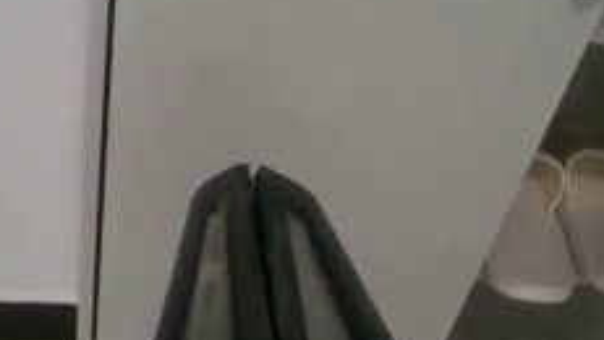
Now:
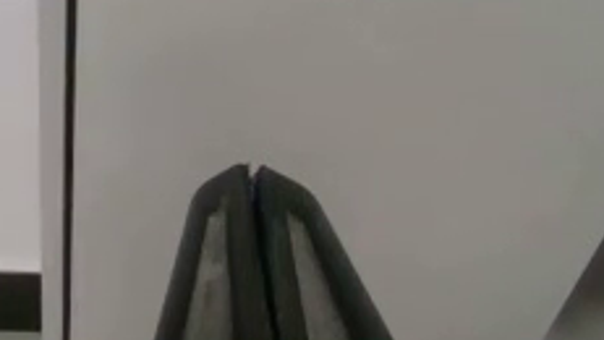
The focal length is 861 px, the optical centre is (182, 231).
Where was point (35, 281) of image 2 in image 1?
[72, 310]
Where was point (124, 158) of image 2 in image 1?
[142, 262]
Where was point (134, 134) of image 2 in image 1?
[148, 249]
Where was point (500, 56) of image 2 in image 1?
[377, 205]
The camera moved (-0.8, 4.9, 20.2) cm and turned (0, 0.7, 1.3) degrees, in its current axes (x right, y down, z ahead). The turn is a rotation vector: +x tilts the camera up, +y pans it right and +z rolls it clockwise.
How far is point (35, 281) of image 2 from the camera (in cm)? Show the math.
In image 1: (72, 310)
Lens distortion: small
With the camera's turn undone = (72, 310) rotated by (0, -0.7, -1.3) degrees = (63, 313)
Shift in y = 313 - 281 = 32 px
Pixels from centre = 313 - 231 = 82 px
Depth = (focal length × move down - pixels from centre × move ahead) / shift = (861 × 4.9 - 82 × 20.2) / 32 = (4218.9 - 1656.4) / 32 = 2562.5 / 32 = 80.1 cm
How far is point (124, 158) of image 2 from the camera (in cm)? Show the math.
In image 1: (142, 262)
Lens distortion: small
With the camera's turn undone = (142, 262) rotated by (0, -0.7, -1.3) degrees = (132, 263)
Shift in y = 263 - 158 = 105 px
Pixels from centre = 263 - 231 = 32 px
Depth = (focal length × move down - pixels from centre × move ahead) / shift = (861 × 4.9 - 32 × 20.2) / 105 = (4218.9 - 646.4) / 105 = 3572.5 / 105 = 34.0 cm
